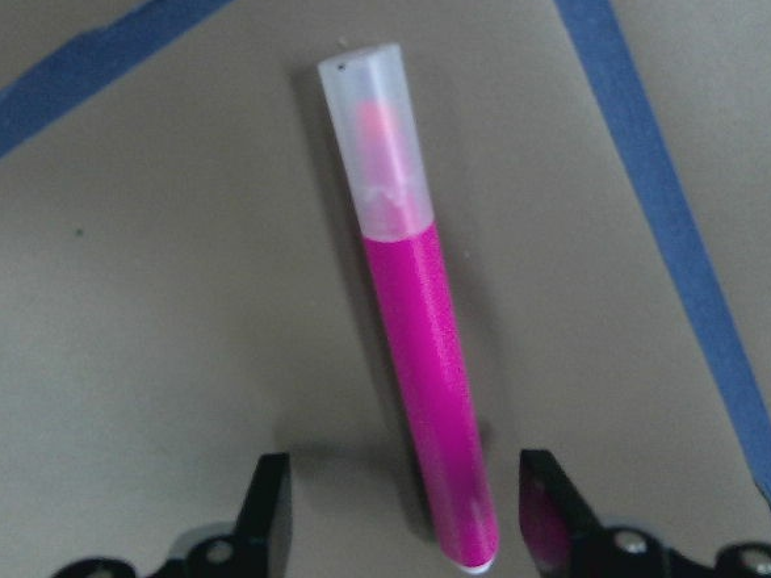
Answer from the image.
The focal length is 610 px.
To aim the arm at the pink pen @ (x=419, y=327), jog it 1 mm right and 47 mm up.
